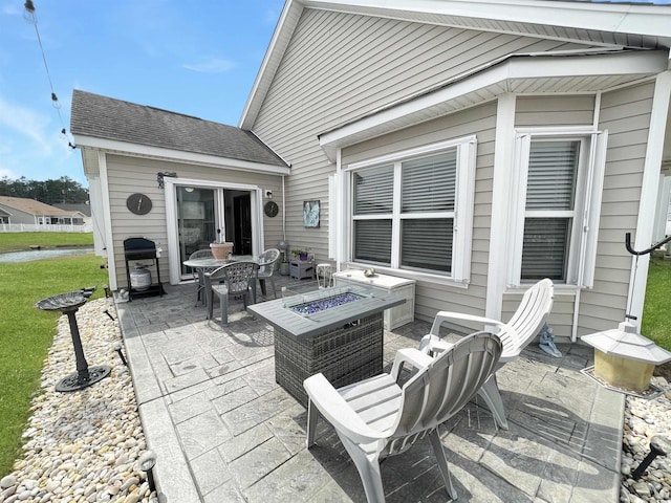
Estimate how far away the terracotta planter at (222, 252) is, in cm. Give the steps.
Edge pixels: (209, 246), (233, 246)
Physical size ≈ 38.1 cm
Size in the image = 233 - 209 = 24 px
Focal length ≈ 270 px
Distance from the camera = focal length × physical size / size in the image = 270 × 38.1 / 24 = 428.6 cm
